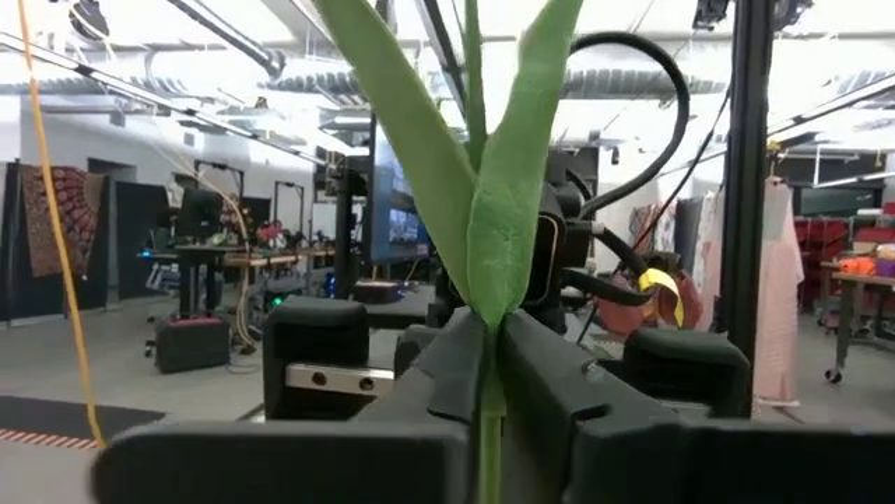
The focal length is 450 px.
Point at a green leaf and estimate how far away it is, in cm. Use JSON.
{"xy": [430, 153], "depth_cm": 10.1}
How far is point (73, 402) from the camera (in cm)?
295.4
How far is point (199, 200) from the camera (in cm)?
404.9
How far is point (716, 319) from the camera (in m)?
0.585
